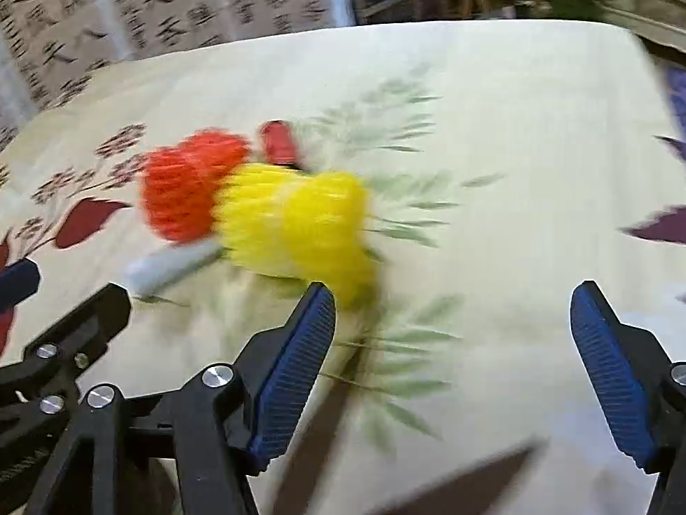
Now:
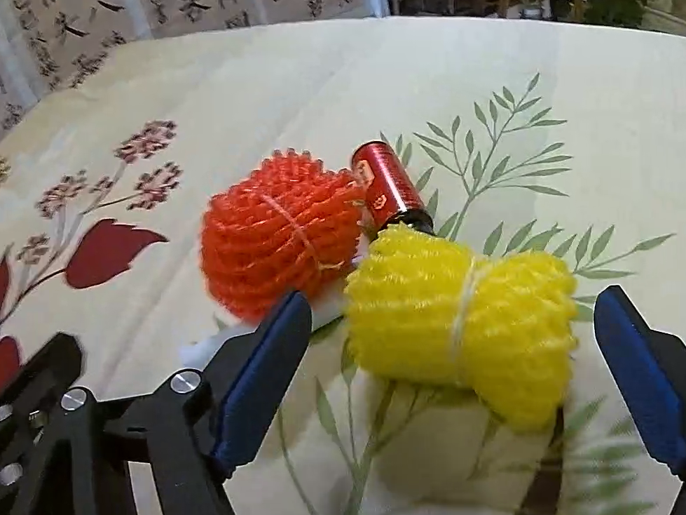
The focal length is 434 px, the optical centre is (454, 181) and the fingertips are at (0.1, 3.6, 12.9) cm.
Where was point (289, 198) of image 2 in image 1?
[199, 154]
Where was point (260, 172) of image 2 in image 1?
[186, 143]
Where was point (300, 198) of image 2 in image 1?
[206, 153]
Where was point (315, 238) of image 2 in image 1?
[213, 179]
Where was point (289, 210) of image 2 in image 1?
[197, 162]
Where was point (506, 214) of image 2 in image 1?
[366, 167]
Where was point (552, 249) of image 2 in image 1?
[396, 191]
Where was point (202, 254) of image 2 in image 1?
[141, 197]
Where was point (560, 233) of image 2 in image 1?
[405, 178]
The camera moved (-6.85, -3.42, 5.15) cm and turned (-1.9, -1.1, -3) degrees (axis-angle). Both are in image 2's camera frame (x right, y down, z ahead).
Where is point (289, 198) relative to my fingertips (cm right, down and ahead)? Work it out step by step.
Same point in image 1: (199, 154)
Lens distortion: too large to triangulate
Depth by eye ≈ 14.8 cm
Right of the camera ≈ -5.9 cm
Down from the camera ≈ 0.6 cm
From the fingertips = (right, down, depth) − fingertips = (-5.9, 0.6, 14.8) − (0.1, 3.6, 12.9) = (-6.0, -3.0, 1.9) cm
Between the fingers? no
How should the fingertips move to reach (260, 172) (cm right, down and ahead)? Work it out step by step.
Same point in image 1: (186, 143)
Lens distortion: too large to triangulate
Depth by eye ≈ 16.3 cm
Right of the camera ≈ -7.9 cm
Down from the camera ≈ -0.4 cm
From the fingertips = (right, down, depth) − fingertips = (-7.9, -0.4, 16.3) − (0.1, 3.6, 12.9) = (-8.0, -4.0, 3.4) cm
Between the fingers? no
